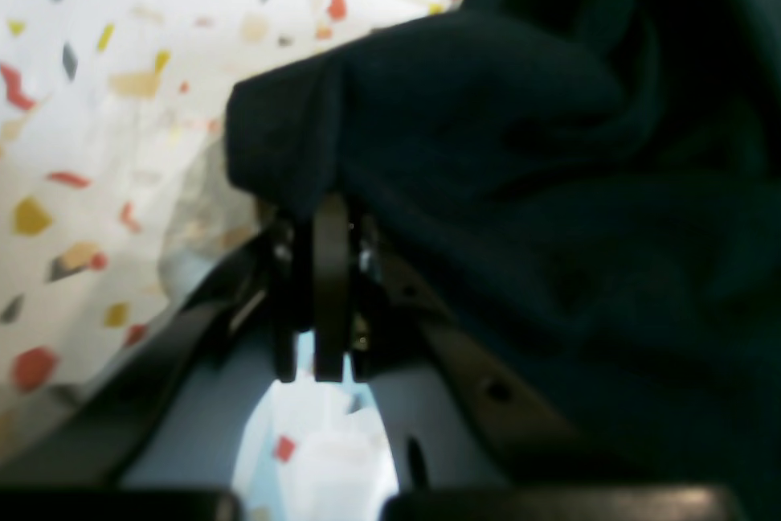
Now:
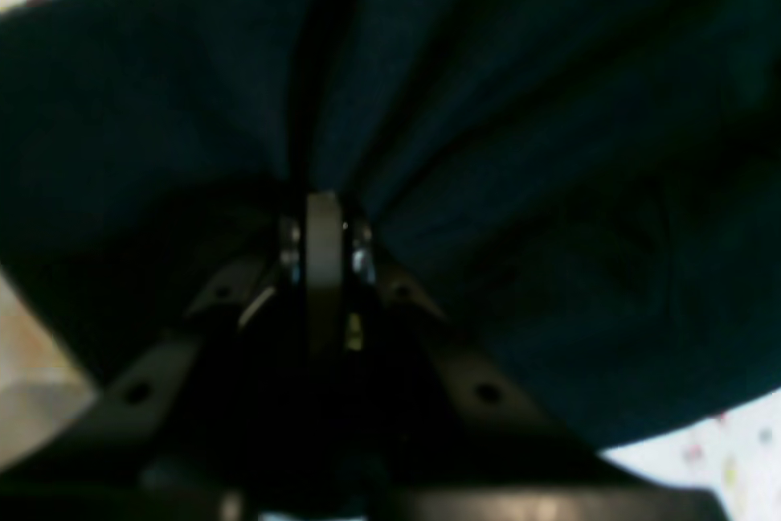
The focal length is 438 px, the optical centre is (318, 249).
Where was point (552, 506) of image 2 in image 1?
on the gripper
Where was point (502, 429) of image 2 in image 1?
on the gripper
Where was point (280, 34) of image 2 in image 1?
[495, 338]
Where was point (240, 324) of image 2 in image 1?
on the gripper
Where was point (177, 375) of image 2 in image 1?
on the gripper
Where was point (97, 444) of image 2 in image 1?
on the gripper
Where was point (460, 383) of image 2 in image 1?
on the gripper
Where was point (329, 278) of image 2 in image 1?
moved
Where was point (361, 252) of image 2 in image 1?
on the gripper
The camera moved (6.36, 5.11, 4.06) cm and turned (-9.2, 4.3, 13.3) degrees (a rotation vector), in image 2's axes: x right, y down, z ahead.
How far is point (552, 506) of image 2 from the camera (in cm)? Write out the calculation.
Same point in image 1: it moves with the camera, so can't triangulate
Depth ≈ 3.8 cm
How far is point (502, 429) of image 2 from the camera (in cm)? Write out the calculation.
Same point in image 1: it moves with the camera, so can't triangulate
Depth ≈ 5.7 cm
